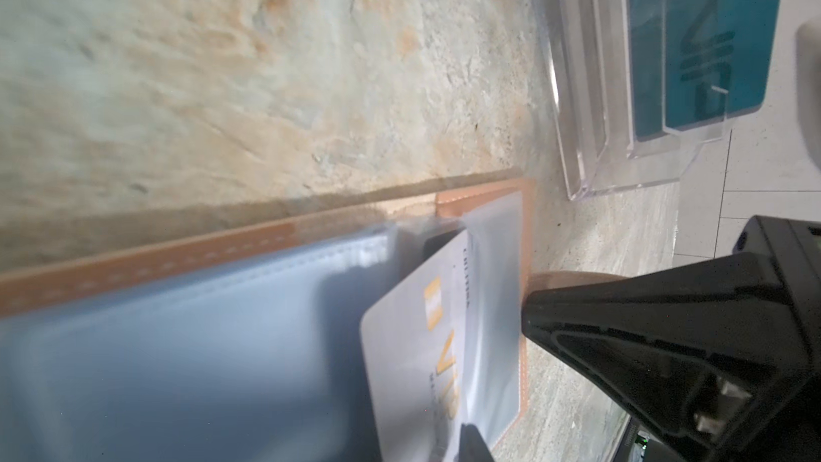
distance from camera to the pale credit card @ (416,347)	9 cm
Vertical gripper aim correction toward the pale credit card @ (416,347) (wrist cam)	up
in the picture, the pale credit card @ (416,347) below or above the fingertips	above
